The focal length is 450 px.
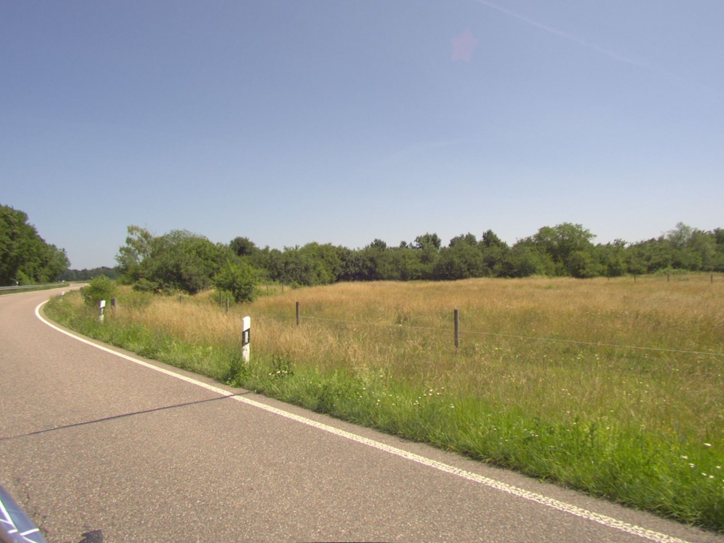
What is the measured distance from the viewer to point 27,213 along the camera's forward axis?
59.7 metres

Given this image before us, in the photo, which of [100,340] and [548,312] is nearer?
[100,340]

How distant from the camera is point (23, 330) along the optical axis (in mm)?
12853

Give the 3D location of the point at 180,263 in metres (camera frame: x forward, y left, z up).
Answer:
(49.68, 20.25, 0.85)

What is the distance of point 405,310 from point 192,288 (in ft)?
123

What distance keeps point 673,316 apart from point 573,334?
5038mm

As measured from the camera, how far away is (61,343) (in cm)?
1026

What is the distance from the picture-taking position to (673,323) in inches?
661

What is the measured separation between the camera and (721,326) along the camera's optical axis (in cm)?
1566

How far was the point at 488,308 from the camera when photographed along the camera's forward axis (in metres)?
20.8

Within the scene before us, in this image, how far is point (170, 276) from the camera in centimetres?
5010

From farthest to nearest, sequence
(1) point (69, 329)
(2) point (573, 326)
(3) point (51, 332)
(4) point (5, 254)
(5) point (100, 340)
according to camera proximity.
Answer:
(4) point (5, 254) → (2) point (573, 326) → (1) point (69, 329) → (3) point (51, 332) → (5) point (100, 340)

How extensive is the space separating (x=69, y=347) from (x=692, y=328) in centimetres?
1860

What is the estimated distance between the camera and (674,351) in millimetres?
12885

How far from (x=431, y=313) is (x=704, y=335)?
34.2 feet

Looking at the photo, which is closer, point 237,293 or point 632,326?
point 632,326

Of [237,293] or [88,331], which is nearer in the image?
[88,331]

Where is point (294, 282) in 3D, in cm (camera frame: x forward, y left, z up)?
(6567, 992, -151)

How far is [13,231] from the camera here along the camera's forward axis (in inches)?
2081

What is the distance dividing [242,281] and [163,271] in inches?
804

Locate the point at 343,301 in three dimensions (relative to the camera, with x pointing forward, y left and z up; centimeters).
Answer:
(2877, 120, -187)

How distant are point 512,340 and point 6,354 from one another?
13.6 metres

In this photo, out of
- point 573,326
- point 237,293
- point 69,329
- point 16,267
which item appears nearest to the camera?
point 69,329
